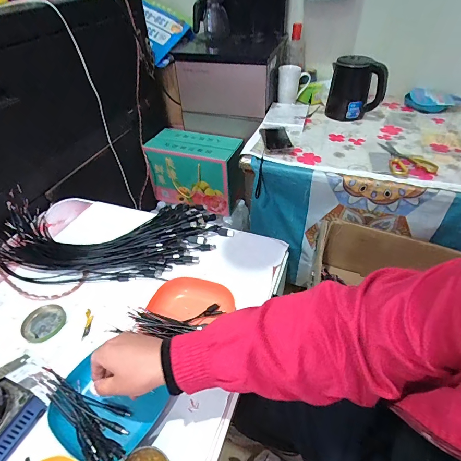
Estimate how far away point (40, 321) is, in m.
0.505
